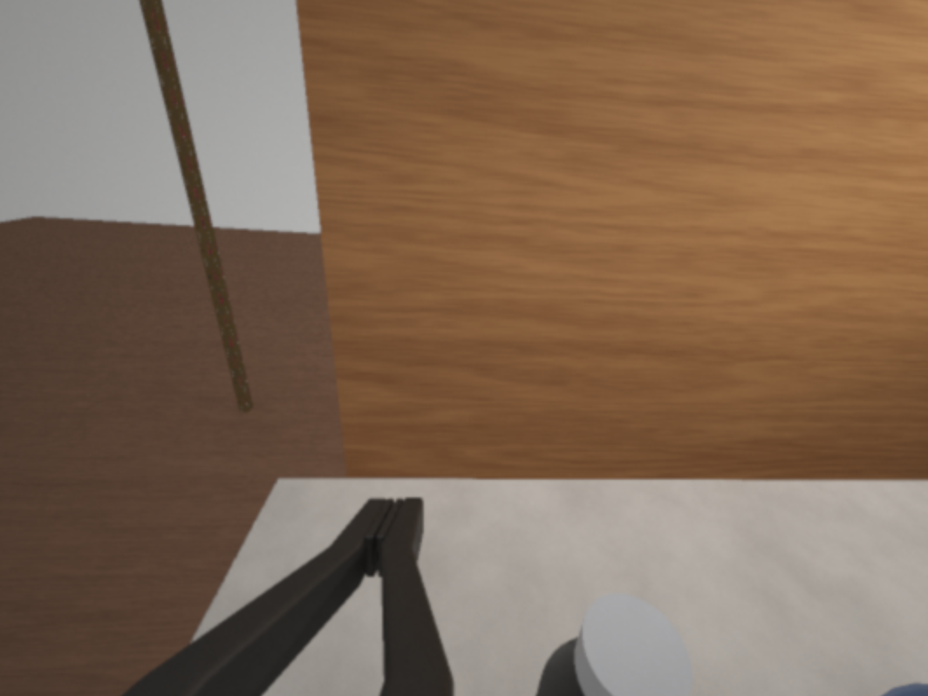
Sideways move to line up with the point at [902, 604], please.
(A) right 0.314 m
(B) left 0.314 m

A

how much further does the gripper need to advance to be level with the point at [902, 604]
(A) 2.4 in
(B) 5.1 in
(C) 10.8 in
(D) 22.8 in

B

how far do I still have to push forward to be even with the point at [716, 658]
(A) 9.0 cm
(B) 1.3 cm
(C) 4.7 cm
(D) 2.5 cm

A

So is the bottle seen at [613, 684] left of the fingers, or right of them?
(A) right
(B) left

A

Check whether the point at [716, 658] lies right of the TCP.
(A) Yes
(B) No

A

